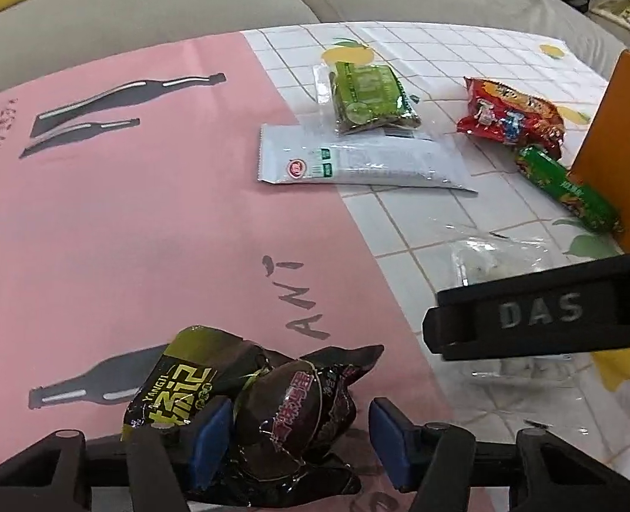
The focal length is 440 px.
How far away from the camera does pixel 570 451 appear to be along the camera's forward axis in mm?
80

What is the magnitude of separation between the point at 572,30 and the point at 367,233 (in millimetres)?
731

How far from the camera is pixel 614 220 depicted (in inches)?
9.60

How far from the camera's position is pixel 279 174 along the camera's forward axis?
10.12 inches

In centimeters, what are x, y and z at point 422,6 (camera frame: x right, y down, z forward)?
(15.4, -36.1, 54.5)

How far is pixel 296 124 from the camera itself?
0.998 feet

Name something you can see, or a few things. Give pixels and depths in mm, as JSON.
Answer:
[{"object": "dark maroon packet", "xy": [296, 417], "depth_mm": 126}]

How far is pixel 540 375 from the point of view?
0.185m

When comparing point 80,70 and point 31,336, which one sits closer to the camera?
point 31,336

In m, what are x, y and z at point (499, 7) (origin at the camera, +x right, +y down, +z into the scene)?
(0.304, -0.418, 0.598)

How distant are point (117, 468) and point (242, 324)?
114mm

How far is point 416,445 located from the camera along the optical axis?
10.2 cm

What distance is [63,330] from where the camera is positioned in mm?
187

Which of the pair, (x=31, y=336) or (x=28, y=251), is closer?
(x=31, y=336)

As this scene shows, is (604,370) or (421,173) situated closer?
(604,370)

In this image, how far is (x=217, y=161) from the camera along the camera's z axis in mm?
272

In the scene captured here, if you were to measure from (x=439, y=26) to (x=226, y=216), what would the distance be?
430 millimetres

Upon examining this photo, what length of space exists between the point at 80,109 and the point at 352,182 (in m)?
0.244
